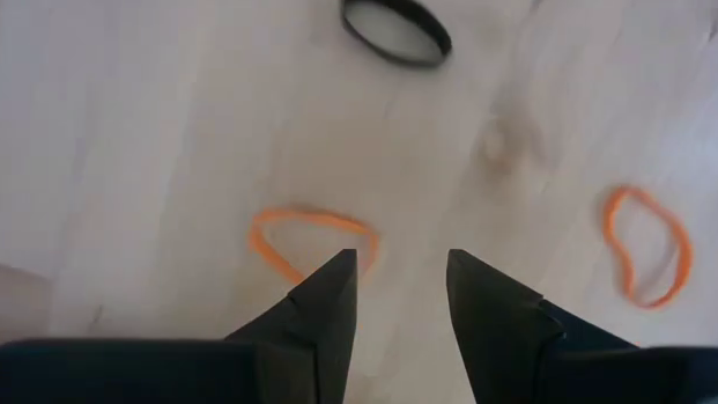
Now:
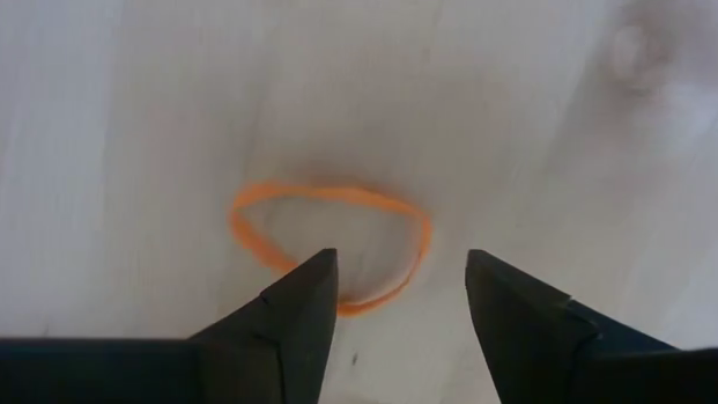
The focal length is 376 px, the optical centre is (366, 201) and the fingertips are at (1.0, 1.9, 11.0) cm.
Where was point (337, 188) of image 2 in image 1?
[319, 216]
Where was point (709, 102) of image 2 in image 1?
[542, 175]
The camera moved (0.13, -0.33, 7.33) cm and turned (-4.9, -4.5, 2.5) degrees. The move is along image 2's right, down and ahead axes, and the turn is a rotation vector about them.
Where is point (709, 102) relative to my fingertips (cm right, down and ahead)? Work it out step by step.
Match in image 1: (542, 175)
Lens distortion: small
Corrected for the turn = (542, 175) rotated by (4.9, 4.5, -2.5) degrees = (580, 132)
Disparity in x = 580 - 709 = -129 px
Pixels from centre = 580 - 366 = 214 px
Depth = (focal length * move right - pixels from centre * move ahead) / disparity = (376 * 0.13 - 214 * 7.33) / (-129) = (48.88 - 1568.62) / (-129) = -1519.74 / (-129) = 11.8 cm
Right of the camera ≈ 10.9 cm
Down from the camera ≈ -3.2 cm
Offset = (right, down, depth) - fingertips = (10.9, -3.2, 11.8) - (1.0, 1.9, 11.0) = (9.9, -5.1, 0.8) cm
Between the fingers? no
